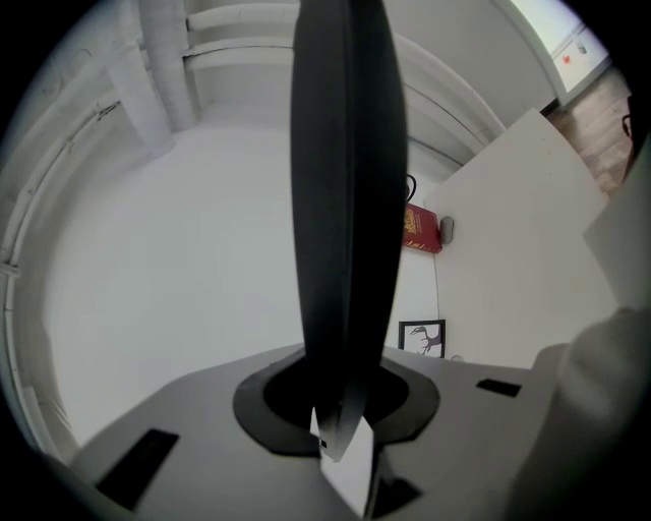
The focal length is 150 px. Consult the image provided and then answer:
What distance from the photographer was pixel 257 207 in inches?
18.63

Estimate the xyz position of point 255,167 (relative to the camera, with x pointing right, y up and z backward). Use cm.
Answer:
(-27.7, 37.0, -51.4)

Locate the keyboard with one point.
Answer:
[342, 204]

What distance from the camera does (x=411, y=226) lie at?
1.753ft

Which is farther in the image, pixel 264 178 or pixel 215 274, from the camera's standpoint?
pixel 264 178

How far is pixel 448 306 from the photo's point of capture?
1.570 ft

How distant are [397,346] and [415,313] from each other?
0.139 metres

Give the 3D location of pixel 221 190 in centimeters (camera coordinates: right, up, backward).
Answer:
(-37.6, 25.4, -45.6)

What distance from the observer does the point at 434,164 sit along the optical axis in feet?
2.697

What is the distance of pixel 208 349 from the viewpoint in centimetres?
32.5

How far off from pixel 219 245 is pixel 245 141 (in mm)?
509

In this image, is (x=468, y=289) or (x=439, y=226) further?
(x=439, y=226)

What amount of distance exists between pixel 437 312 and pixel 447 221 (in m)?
0.367

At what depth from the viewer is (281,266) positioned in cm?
44.1

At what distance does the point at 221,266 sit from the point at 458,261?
30.98 inches

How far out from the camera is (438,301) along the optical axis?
525 millimetres

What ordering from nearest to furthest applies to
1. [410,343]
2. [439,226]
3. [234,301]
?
[234,301]
[410,343]
[439,226]

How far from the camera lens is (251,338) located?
365mm
